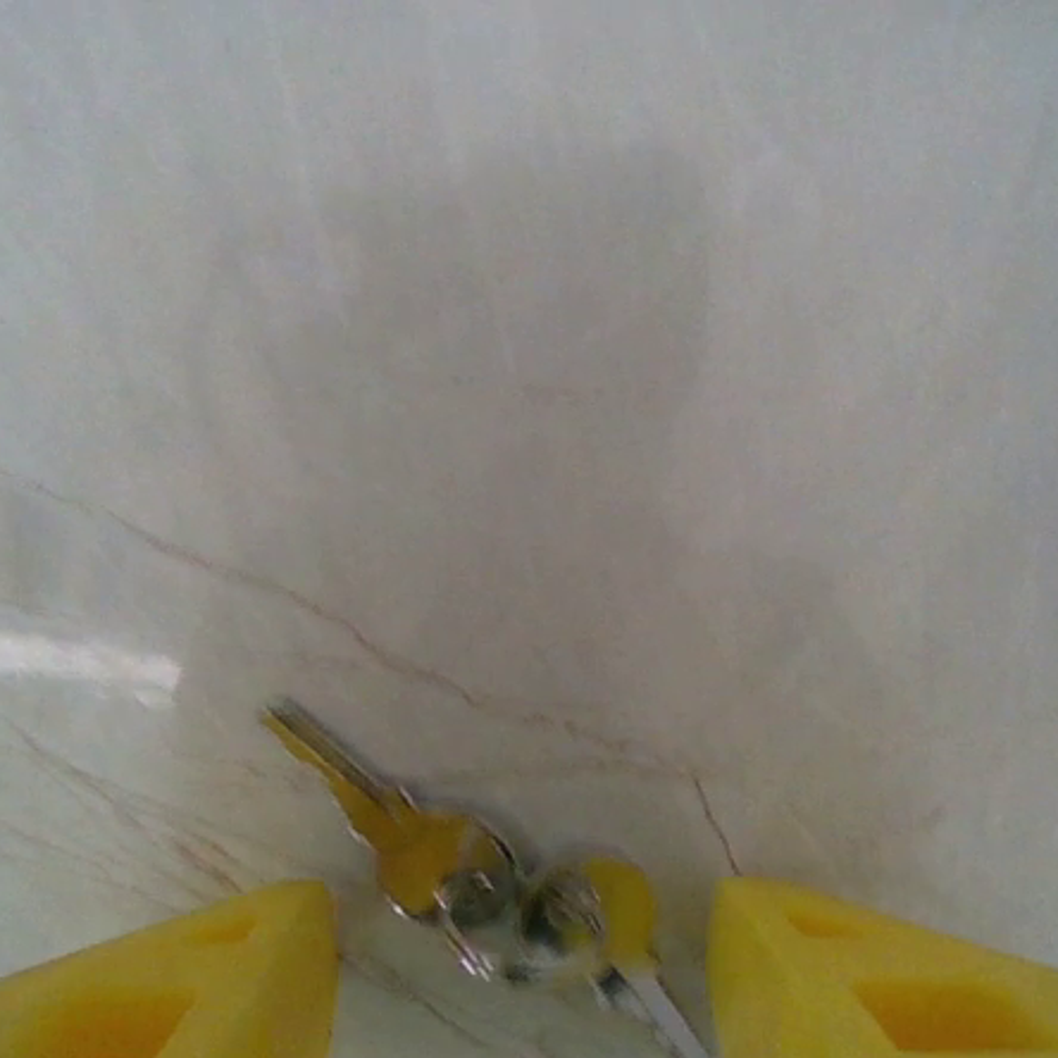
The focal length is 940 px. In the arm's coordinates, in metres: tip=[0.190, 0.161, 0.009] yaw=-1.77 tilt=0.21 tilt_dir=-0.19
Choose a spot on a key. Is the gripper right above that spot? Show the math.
Key: pixel (444, 868)
Spot straight below the gripper: (518, 928)
Gap right in the image ≈ -0.007 m
Gap up in the image ≈ 0.008 m
Image right, in the arm's axes = (cos(yaw), sin(yaw)) = (cos(-1.77), sin(-1.77)) = (-0.198, -0.980)
Image up, in the arm's axes = (-sin(yaw), cos(yaw)) = (0.980, -0.198)
Move = gap right × image right + gap up × image up = -0.007 × (-0.198, -0.980) + 0.008 × (0.980, -0.198) = (0.009, 0.005) m
Target = tip + move = (0.190, 0.161) + (0.009, 0.005) = (0.199, 0.166) m
Length of the move = √(0.009² + 0.005²) = 0.010 m
Lined up (within 0.02 m)? 0.010 < 0.02, so yes
